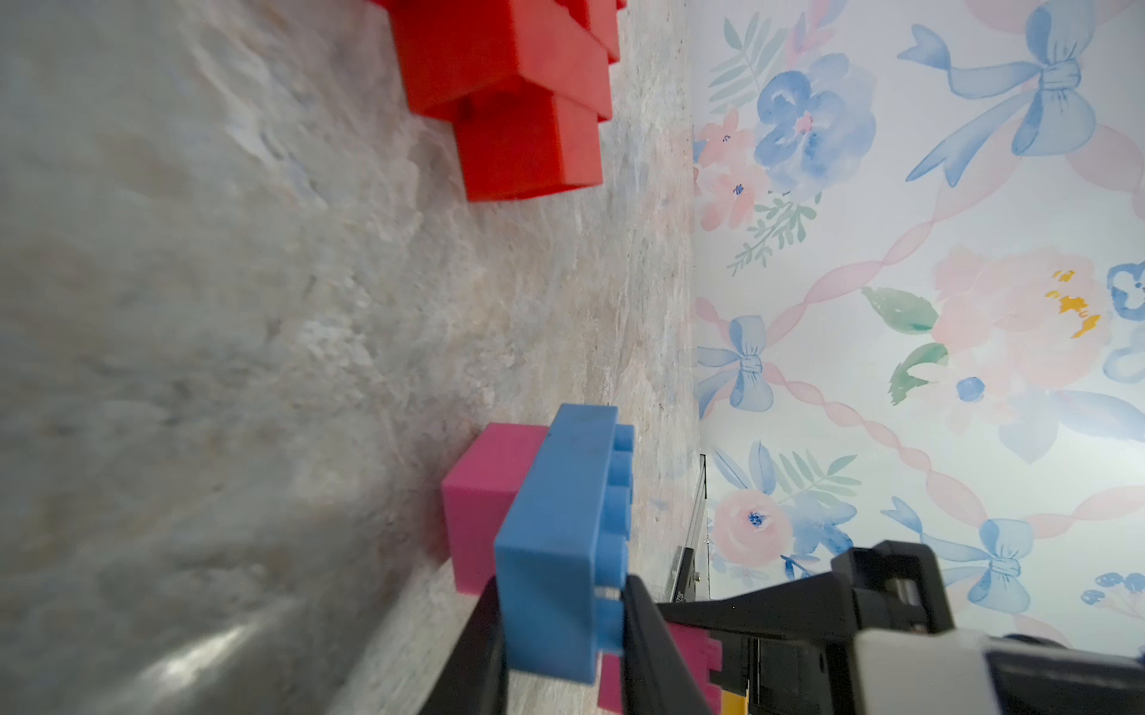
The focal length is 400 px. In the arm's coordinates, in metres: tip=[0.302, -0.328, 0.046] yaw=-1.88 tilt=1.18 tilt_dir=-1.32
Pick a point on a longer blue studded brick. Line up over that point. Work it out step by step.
Longer blue studded brick: at (560, 531)
Where the gripper would land: (470, 566)
Offset right in the picture ≈ -0.020 m (measured in the arm's xy plane; from this camera angle, the point appears right of the landing spot)
Offset up in the picture ≈ 0.020 m
Picture right, in the arm's axes = (cos(yaw), sin(yaw)) = (cos(-1.88), sin(-1.88)) = (-0.304, -0.953)
Picture up, in the arm's axes = (-sin(yaw), cos(yaw)) = (0.953, -0.304)
Move = offset right · picture right + offset up · picture up = -0.020 · (-0.304, -0.953) + 0.020 · (0.953, -0.304) = (0.025, 0.013) m
New position = tip + move = (0.302, -0.328) + (0.025, 0.013) = (0.327, -0.315) m
Length of the move = √(0.025² + 0.013²) = 0.028 m
Lined up before moving (within 0.02 m)? 0.028 ≥ 0.02, so no
